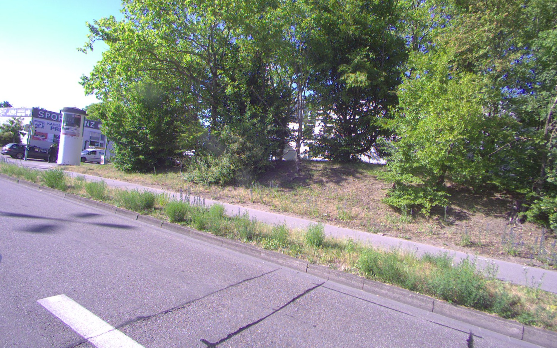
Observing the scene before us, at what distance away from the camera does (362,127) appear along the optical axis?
13930 millimetres

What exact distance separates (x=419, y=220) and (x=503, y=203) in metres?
3.01

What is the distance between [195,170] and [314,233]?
34.5ft

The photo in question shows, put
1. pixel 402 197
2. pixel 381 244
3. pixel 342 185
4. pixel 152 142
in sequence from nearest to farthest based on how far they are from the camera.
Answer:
pixel 381 244 < pixel 402 197 < pixel 342 185 < pixel 152 142

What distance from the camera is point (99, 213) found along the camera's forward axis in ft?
26.3

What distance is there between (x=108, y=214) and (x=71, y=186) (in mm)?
4427

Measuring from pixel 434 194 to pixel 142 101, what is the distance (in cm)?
1498

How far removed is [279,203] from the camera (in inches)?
450

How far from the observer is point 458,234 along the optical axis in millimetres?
8501

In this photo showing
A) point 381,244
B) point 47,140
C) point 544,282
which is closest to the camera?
point 544,282

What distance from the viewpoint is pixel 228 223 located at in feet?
24.4

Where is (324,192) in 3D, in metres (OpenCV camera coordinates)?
(1.90, 0.72, 12.25)

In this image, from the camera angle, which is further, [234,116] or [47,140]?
[47,140]

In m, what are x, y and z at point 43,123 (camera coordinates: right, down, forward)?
(-37.11, -7.70, 46.69)

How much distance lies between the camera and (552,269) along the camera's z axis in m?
6.67

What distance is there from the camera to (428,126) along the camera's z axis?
30.7ft

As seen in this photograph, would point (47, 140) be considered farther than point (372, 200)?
Yes

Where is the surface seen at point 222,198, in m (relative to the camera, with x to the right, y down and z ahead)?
(-2.35, 0.97, 12.27)

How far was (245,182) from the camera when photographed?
45.6 ft

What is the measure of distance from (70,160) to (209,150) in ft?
41.2

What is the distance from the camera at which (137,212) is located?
26.6 ft

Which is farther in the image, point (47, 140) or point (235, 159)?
point (47, 140)

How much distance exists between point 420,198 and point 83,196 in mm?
11052
